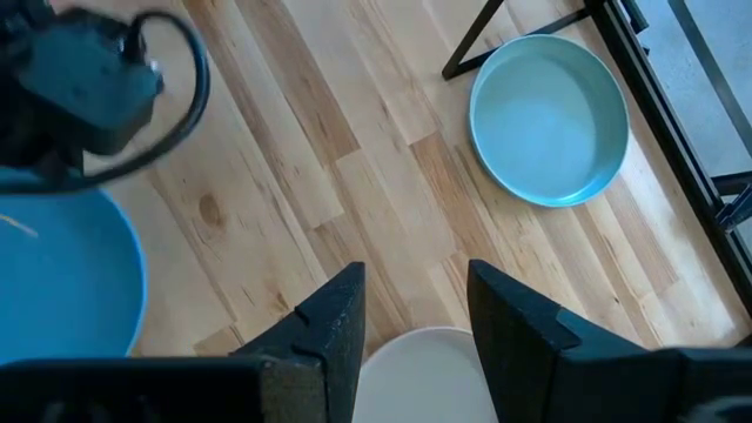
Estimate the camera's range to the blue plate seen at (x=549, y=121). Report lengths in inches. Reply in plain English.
The camera sees the blue plate seen at (x=549, y=121) at a depth of 16.6 inches.

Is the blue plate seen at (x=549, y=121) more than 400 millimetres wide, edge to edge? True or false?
false

